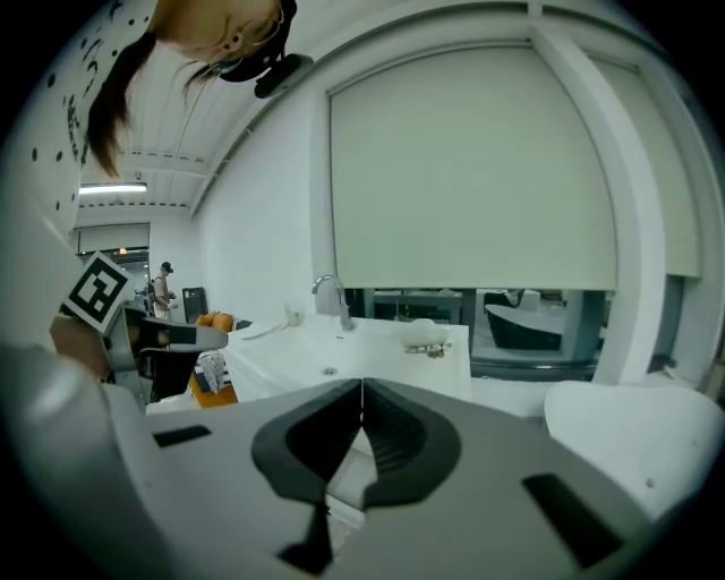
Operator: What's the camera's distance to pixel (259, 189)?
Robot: 113.3 centimeters
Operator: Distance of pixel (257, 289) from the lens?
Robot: 127.7 centimeters
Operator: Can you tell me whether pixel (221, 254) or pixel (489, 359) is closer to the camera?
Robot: Pixel (489, 359)
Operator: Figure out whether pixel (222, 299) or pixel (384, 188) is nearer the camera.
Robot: Pixel (384, 188)
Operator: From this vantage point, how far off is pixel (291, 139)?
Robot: 90.6 centimeters
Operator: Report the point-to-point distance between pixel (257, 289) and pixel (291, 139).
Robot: 116.7 centimeters
